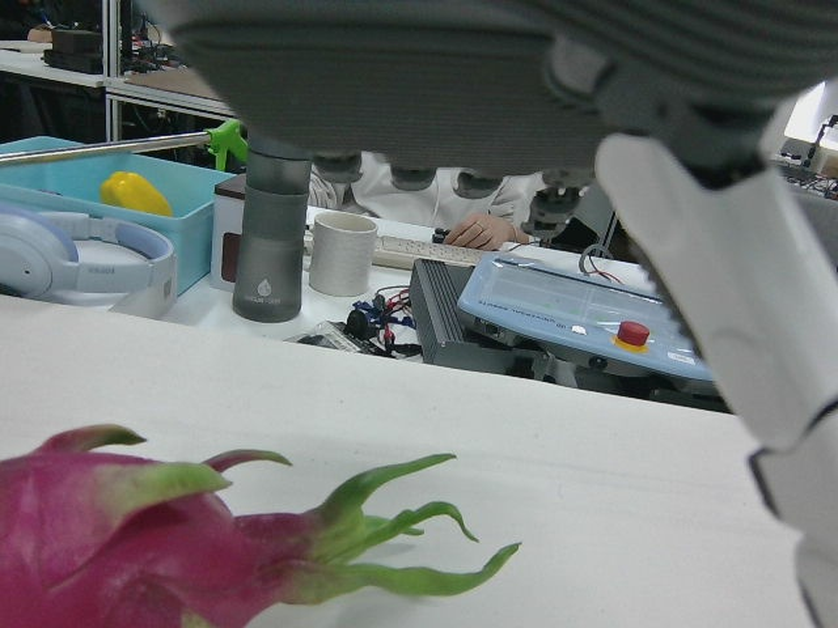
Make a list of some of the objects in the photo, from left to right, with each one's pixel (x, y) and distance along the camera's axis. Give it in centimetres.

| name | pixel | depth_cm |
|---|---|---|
| white headphones | [38, 254] | 49.4 |
| light blue plastic bin | [71, 185] | 85.5 |
| pink dragon fruit | [89, 539] | 17.7 |
| yellow object | [123, 189] | 77.2 |
| dark gray bottle | [267, 288] | 68.8 |
| white mug | [343, 242] | 77.5 |
| white keyboard | [389, 251] | 92.9 |

